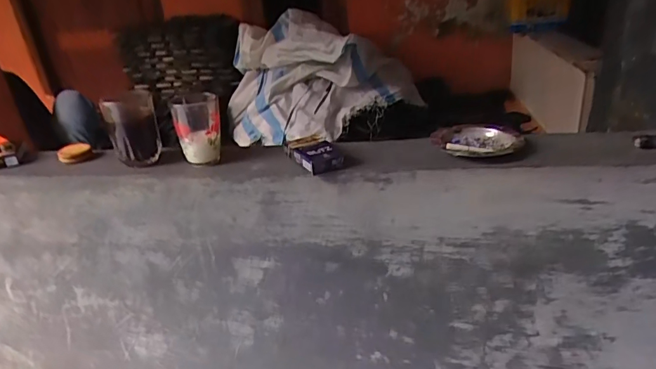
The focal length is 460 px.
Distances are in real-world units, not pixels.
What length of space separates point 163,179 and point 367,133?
1.32 m

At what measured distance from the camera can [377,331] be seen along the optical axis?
0.71 meters

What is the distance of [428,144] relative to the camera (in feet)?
2.07

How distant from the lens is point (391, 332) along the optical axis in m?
0.71

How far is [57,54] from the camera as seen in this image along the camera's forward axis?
251.2cm

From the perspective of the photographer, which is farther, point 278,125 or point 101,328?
point 278,125

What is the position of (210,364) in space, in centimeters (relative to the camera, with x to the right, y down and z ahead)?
(-19.9, 30.6, 78.3)

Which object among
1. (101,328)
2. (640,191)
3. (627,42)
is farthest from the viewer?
(627,42)

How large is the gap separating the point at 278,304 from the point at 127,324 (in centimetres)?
26.8

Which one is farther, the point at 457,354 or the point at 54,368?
the point at 54,368

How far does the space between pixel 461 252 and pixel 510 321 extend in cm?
13.9

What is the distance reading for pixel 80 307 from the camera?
2.501 ft

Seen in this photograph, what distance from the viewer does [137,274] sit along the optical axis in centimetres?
72.2

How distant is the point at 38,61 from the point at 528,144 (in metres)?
2.46

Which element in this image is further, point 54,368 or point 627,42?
point 627,42

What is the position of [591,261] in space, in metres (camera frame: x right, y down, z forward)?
(0.348, 0.102, 0.608)

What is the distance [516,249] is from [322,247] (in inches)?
10.31

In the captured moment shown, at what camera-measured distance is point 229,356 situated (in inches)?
30.29

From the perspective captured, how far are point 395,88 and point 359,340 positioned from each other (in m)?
1.37

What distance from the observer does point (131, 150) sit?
2.132 ft

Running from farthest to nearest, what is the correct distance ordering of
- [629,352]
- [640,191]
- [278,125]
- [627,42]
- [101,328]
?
[278,125] → [627,42] → [101,328] → [629,352] → [640,191]

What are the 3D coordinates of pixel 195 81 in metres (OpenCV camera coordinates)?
(-0.600, -0.466, 2.083)

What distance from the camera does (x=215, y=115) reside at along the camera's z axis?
2.156 feet
